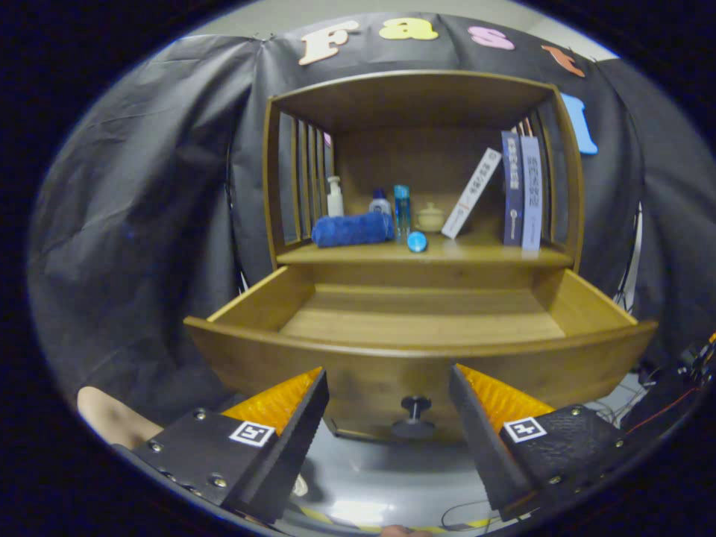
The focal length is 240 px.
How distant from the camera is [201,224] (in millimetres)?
673

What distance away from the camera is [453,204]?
633 mm

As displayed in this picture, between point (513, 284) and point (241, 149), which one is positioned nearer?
point (513, 284)

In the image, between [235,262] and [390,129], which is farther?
[235,262]

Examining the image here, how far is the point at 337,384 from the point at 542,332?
0.339m

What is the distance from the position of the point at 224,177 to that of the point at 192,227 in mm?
232

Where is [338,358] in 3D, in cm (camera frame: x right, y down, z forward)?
(-1.7, 8.0, 18.0)

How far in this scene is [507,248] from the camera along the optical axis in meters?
0.389

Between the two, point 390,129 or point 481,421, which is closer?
point 481,421

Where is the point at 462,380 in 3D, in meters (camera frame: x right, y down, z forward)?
(0.056, 0.070, 0.112)

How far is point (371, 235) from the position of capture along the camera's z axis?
0.491 m

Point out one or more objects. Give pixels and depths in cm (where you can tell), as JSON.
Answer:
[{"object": "wooden cabinet", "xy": [422, 112], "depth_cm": 48.4}, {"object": "drawer", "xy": [422, 350], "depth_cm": 16.2}, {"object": "lid", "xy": [430, 217], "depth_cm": 56.1}, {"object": "white book", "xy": [472, 193], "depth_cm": 45.5}, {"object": "tall clear blue bottle", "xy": [402, 209]}, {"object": "white pump bottle", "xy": [335, 198], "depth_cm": 63.4}]

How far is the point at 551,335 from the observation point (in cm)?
29.0

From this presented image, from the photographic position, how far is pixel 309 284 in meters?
0.529

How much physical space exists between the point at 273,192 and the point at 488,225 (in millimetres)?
558

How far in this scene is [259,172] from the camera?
0.721m

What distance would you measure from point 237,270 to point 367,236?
0.559 metres

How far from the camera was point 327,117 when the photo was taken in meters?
0.521
